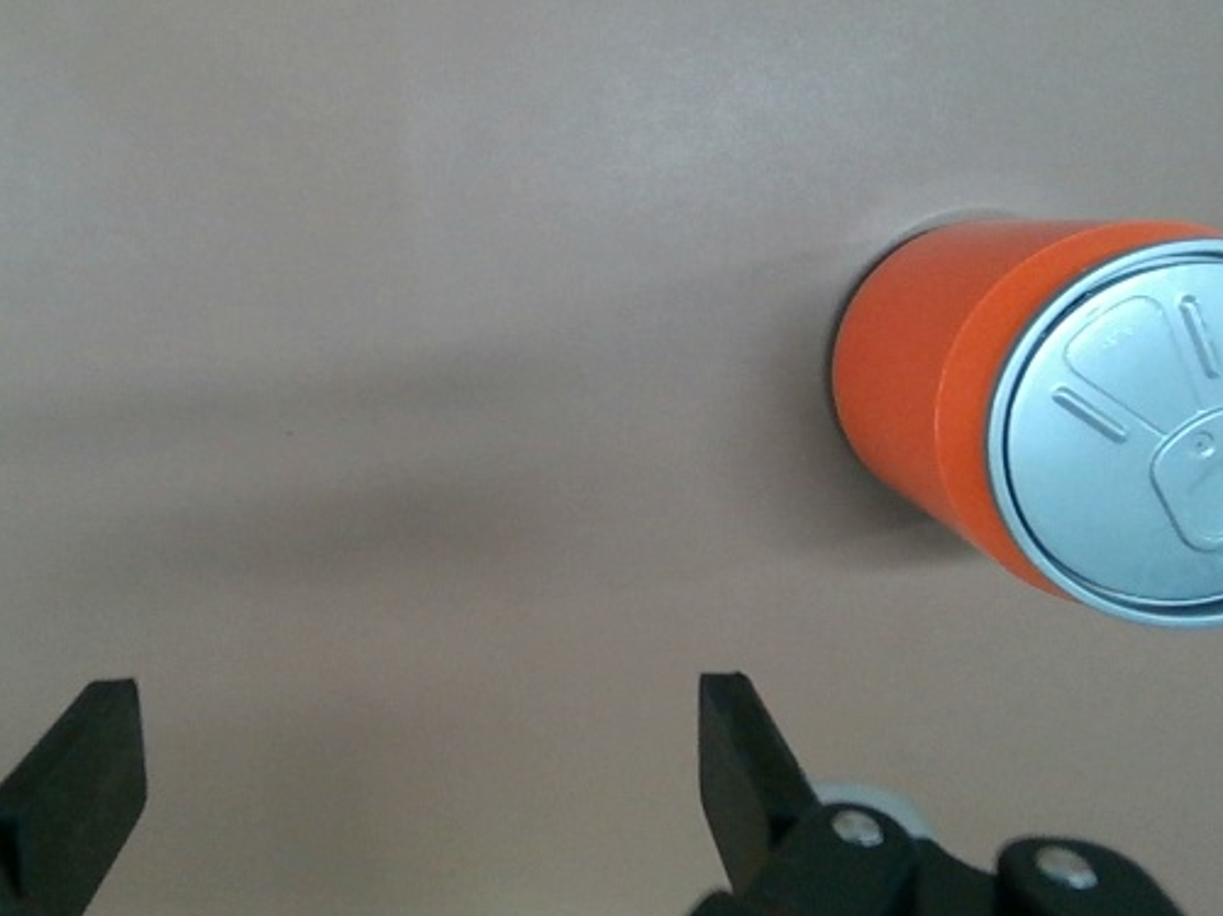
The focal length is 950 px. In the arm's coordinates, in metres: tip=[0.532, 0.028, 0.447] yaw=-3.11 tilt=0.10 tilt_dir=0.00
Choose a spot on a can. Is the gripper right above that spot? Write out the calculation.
Can: at (1046, 379)
Spot straight below the gripper: (531, 359)
Gap right in the image: about 0.222 m
Gap up in the image: about 0.018 m (as if seen from straight overhead; perspective puts the point's pixel below the landing spot)
Image right, in the arm's axes = (cos(yaw), sin(yaw)) = (cos(-3.11), sin(-3.11)) = (-1.000, -0.032)
Image up, in the arm's axes = (-sin(yaw), cos(yaw)) = (0.032, -1.000)
Move = gap right * image right + gap up * image up = 0.222 * (-1.000, -0.032) + 0.018 * (0.032, -1.000) = (-0.221, -0.025) m
New position = tip + move = (0.532, 0.028) + (-0.221, -0.025) = (0.311, 0.003) m
Distance to move = sqrt((-0.221)^2 + (-0.025)^2) = 0.222 m
Lined up (within 0.02 m)? 0.222 >= 0.02, so no
